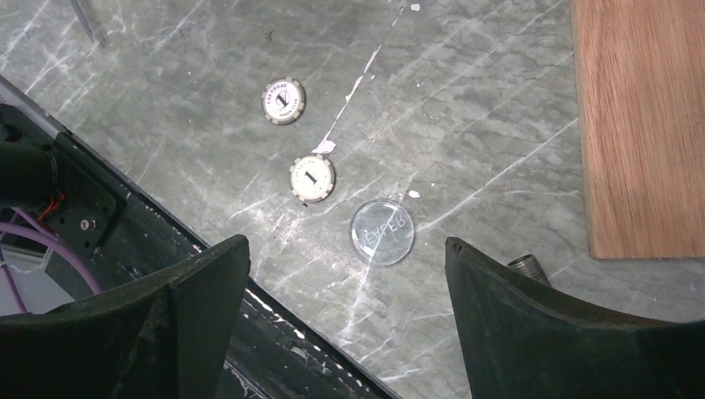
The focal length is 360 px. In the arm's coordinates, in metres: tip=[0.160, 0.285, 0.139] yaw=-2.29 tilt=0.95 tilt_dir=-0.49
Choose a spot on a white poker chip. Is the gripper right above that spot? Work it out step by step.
White poker chip: at (283, 95)
Where the gripper would land: (403, 230)
Error right in the image ~ -0.100 m
Error up in the image ~ 0.111 m
Image right, in the arm's axes = (cos(yaw), sin(yaw)) = (cos(-2.29), sin(-2.29)) = (-0.659, -0.752)
Image up, in the arm's axes = (-sin(yaw), cos(yaw)) = (0.752, -0.659)
Move = error right * image right + error up * image up = -0.100 * (-0.659, -0.752) + 0.111 * (0.752, -0.659) = (0.149, 0.002) m
Goal = tip + move = (0.160, 0.285) + (0.149, 0.002) = (0.309, 0.287) m
Distance to move = sqrt(0.149**2 + 0.002**2) = 0.149 m
Lined up (within 0.02 m)? 0.149 >= 0.02, so no
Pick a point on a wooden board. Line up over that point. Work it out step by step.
Wooden board: at (639, 36)
Where the gripper would land: (403, 230)
Error right in the image ~ 0.151 m
Error up in the image ~ 0.122 m
Image right, in the arm's axes = (cos(yaw), sin(yaw)) = (cos(-2.29), sin(-2.29)) = (-0.659, -0.752)
Image up, in the arm's axes = (-sin(yaw), cos(yaw)) = (0.752, -0.659)
Move = error right * image right + error up * image up = 0.151 * (-0.659, -0.752) + 0.122 * (0.752, -0.659) = (-0.008, -0.194) m
Goal = tip + move = (0.160, 0.285) + (-0.008, -0.194) = (0.152, 0.091) m
Distance to move = sqrt((-0.008)**2 + (-0.194)**2) = 0.194 m
Lined up before the move (within 0.02 m)? 0.194 >= 0.02, so no
